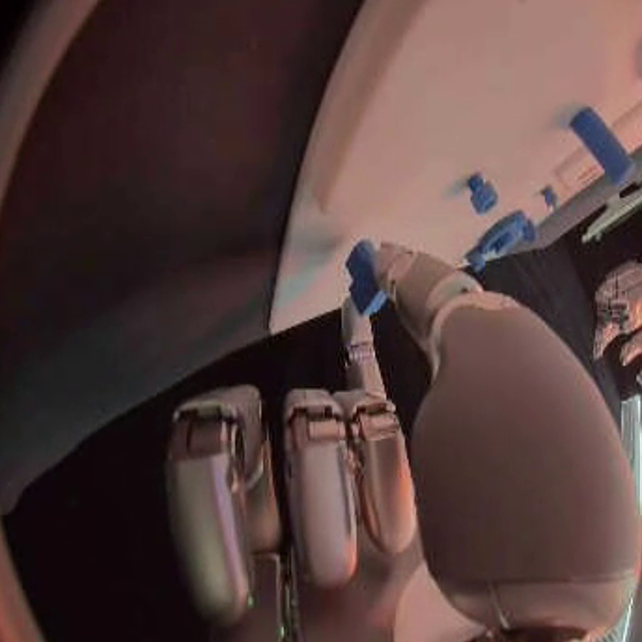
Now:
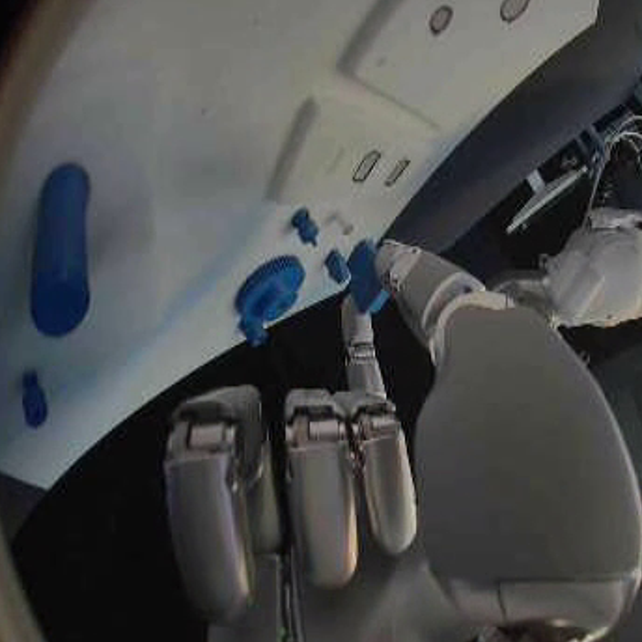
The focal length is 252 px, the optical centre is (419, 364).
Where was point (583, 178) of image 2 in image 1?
out of view
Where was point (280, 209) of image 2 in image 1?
[549, 182]
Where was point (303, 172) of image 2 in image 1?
[575, 167]
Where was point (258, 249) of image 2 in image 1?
[525, 201]
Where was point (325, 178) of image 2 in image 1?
[575, 174]
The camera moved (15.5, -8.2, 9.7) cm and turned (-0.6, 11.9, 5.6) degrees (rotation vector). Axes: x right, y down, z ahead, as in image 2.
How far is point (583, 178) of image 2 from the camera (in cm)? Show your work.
In image 1: out of view, so can't triangulate
Estimated depth ≈ 105.6 cm
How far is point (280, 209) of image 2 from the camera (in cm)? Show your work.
In image 1: (549, 182)
Lens distortion: too large to triangulate
Estimated depth ≈ 12.9 cm
